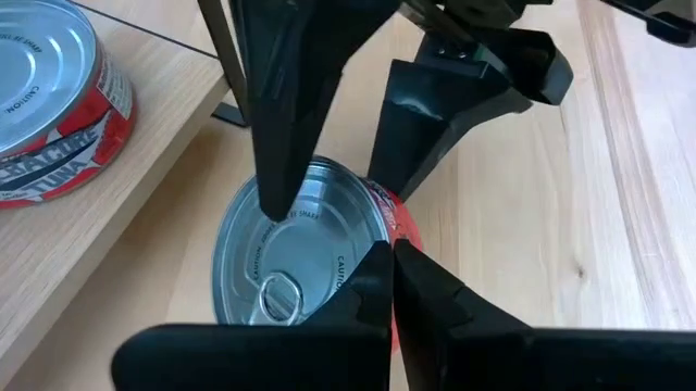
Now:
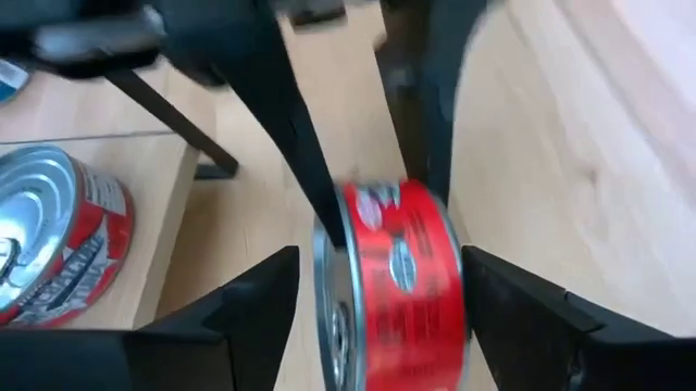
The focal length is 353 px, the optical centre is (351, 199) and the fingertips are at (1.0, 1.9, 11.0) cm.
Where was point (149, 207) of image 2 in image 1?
[155, 123]
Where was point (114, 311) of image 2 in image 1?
[73, 217]
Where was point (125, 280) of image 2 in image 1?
[101, 190]
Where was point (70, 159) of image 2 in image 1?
[94, 34]
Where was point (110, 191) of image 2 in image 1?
[121, 87]
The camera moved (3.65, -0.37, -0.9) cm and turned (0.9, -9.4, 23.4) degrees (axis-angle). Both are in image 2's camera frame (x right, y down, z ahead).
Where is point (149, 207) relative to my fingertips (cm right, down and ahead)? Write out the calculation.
Match in image 1: (155, 123)
Lens distortion: small
With the camera's turn undone = (155, 123) rotated by (-0.9, 9.4, -23.4) degrees = (212, 201)
Disparity in x = 212 - 149 = 63 px
Pixels from centre = 212 - 351 = -139 px
Depth = (focal length · move right - pixels from centre · move ahead) / disparity = (353 · 3.65 - (-139) · (-0.9)) / 63 = (1288.45 - 125.1) / 63 = 1163.35 / 63 = 18.5 cm
Right of the camera = (x - centre x) · depth / focal length = (149 - 351) · 18.5 / 353 = -10.6 cm
Down from the camera = (y - centre y) · depth / focal length = (207 - 199) · 18.5 / 353 = 0.4 cm
From the fingertips = (right, down, depth) - fingertips = (-10.6, 0.4, 18.5) - (1.0, 1.9, 11.0) = (-11.6, -1.5, 7.5) cm
Between the fingers? no
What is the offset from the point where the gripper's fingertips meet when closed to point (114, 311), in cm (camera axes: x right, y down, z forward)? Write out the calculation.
Match in image 1: (73, 217)
Lens distortion: small
With the camera's turn undone = (73, 217) rotated by (-0.9, 9.4, -23.4) degrees = (182, 308)
Disparity in x = 182 - 114 = 68 px
Pixels from centre = 182 - 351 = -169 px
Depth = (focal length · move right - pixels from centre · move ahead) / disparity = (353 · 3.65 - (-169) · (-0.9)) / 68 = (1288.45 - 152.1) / 68 = 1136.35 / 68 = 16.7 cm
Right of the camera = (x - centre x) · depth / focal length = (114 - 351) · 16.7 / 353 = -11.2 cm
Down from the camera = (y - centre y) · depth / focal length = (311 - 199) · 16.7 / 353 = 5.3 cm
From the fingertips = (right, down, depth) - fingertips = (-11.2, 5.3, 16.7) - (1.0, 1.9, 11.0) = (-12.2, 3.4, 5.7) cm
Between the fingers? no
